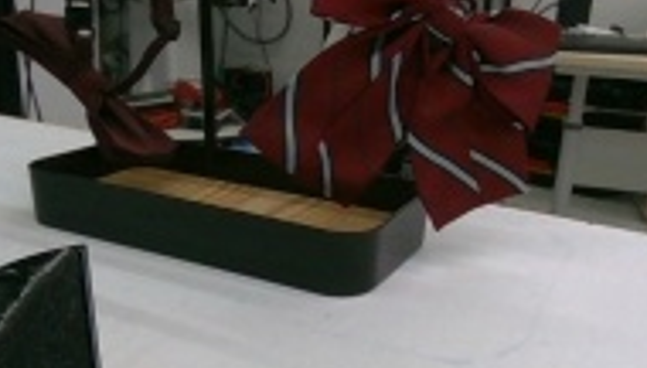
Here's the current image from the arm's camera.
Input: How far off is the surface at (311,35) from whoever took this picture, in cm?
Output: About 346.8 centimetres.
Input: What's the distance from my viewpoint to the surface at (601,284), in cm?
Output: About 34.7 centimetres.
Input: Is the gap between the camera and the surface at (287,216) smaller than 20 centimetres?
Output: No.
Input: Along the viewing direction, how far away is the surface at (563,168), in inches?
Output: About 73.4 inches.
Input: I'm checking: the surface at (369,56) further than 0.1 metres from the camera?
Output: Yes.
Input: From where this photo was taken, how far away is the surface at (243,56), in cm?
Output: About 358.2 centimetres.
